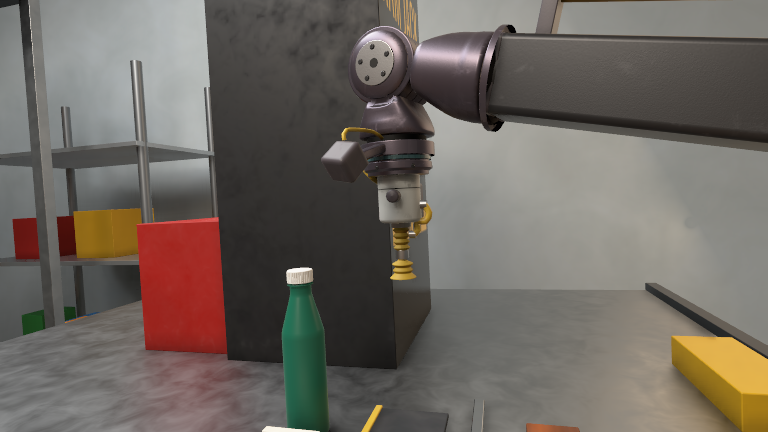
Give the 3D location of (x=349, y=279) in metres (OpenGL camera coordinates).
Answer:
(-0.063, -0.116, -0.784)

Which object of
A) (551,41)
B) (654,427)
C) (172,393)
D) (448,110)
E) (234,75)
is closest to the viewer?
(551,41)

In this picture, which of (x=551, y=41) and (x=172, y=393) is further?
(x=172, y=393)

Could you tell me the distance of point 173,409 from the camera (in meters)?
0.66

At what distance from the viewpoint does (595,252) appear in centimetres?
199.1

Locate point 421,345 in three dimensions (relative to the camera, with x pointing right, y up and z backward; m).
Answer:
(0.078, -0.269, -0.890)

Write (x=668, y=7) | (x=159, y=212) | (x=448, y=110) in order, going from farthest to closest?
(x=159, y=212) → (x=668, y=7) → (x=448, y=110)

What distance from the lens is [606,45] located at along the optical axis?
28.7cm

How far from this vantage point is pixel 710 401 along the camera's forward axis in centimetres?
60.3

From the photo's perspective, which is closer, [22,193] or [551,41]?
[551,41]

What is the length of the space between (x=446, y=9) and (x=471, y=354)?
5.971 ft

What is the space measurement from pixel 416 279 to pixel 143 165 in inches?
55.81

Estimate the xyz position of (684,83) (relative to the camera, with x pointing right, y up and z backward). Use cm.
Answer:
(18.8, 8.3, -26.7)

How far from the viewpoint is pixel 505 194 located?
2.08 metres

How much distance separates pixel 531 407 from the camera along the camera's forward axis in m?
0.61

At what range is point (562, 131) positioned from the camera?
2.00 meters

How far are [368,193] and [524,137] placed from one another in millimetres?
1495

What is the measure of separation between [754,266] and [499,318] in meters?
1.52

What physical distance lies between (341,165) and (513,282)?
1.94 meters

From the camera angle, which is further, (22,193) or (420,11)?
(22,193)

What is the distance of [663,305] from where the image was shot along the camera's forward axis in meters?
1.10

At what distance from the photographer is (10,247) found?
2931mm

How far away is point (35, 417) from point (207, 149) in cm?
202.7
